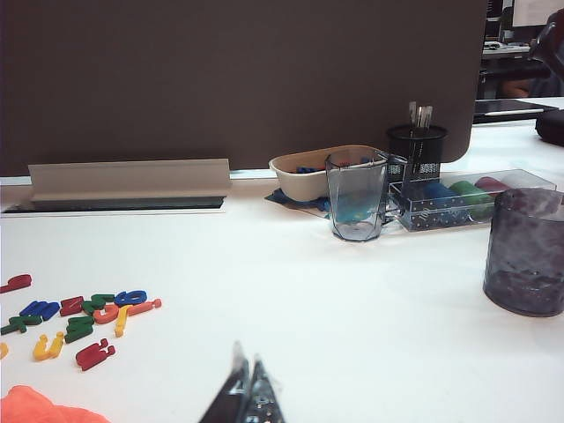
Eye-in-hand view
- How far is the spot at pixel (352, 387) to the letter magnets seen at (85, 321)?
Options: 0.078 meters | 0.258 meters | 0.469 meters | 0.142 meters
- 0.258 meters
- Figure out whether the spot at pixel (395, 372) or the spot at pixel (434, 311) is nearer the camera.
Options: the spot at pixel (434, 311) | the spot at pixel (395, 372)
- the spot at pixel (395, 372)
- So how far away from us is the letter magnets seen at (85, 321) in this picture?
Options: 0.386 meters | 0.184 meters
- 0.386 meters
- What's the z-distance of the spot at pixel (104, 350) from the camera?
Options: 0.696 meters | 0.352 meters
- 0.352 meters
